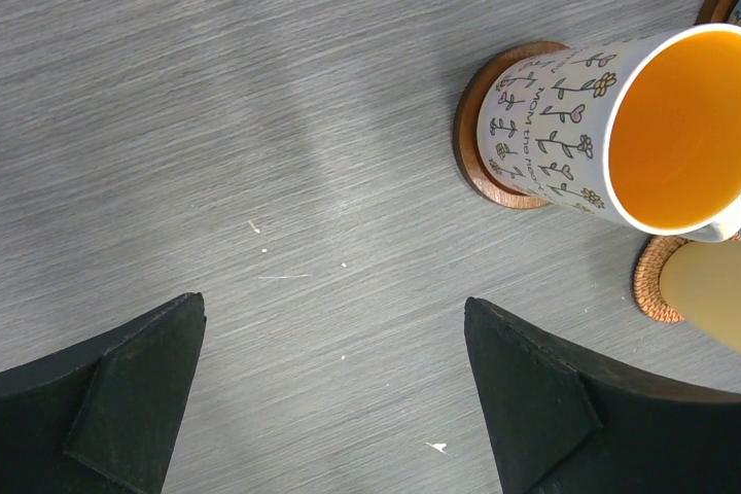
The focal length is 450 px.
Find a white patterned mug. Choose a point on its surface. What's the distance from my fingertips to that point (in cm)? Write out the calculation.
Where the fingertips would meet: at (333, 303), depth ≈ 14.9 cm
White patterned mug: at (542, 113), depth ≈ 21.9 cm
Forward = object depth − fingertip depth = 21.9 − 14.9 = 7.0 cm
Right of the fingertips ≈ 10.3 cm
Down from the fingertips ≈ -8.5 cm
Distance = √(forward² + right² + down²) = √(7.0² + 10.3² + (-8.5)²) = 15.1 cm
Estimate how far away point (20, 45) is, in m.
0.239
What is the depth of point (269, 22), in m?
0.259
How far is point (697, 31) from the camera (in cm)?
17.2
